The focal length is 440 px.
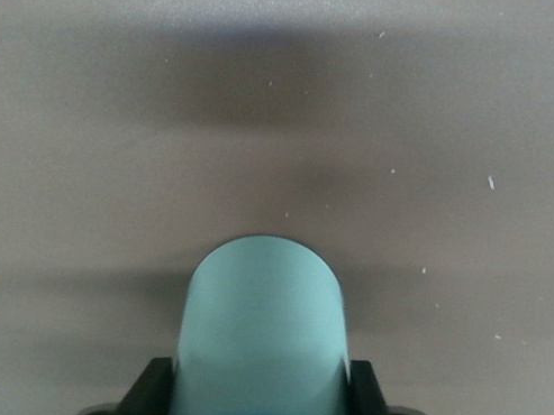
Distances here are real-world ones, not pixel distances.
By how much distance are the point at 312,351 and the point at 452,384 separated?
0.118m

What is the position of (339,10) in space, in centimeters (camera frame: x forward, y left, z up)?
(14.5, -2.1, 6.5)

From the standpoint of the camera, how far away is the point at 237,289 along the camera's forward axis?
153mm

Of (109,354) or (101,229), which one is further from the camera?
(109,354)

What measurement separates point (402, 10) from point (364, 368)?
4.74 inches

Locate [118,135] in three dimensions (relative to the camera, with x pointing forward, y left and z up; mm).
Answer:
(162, 58, 26)

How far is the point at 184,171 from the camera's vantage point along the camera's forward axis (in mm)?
167

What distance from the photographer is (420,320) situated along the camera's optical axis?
7.70 inches

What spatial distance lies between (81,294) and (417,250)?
0.145 metres

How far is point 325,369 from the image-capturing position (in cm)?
13.1

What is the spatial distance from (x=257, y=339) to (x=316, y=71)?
0.093 metres

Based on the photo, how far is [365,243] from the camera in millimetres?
180

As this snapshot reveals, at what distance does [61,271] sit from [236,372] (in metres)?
0.102

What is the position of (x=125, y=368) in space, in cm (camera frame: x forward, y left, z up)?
(20.5, 7.2, -7.7)

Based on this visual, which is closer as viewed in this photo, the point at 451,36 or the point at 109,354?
the point at 451,36

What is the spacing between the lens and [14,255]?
0.595 feet

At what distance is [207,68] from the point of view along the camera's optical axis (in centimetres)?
15.3

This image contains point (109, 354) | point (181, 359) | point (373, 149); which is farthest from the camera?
point (109, 354)

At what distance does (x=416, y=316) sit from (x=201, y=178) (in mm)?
114

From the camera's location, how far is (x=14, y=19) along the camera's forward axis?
0.481ft

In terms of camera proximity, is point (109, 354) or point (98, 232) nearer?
point (98, 232)

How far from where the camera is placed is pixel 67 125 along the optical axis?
0.160 meters

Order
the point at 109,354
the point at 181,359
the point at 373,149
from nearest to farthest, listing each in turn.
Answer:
1. the point at 181,359
2. the point at 373,149
3. the point at 109,354
